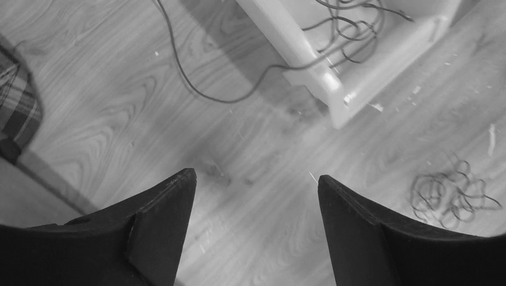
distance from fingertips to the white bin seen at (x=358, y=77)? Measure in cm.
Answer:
11.7
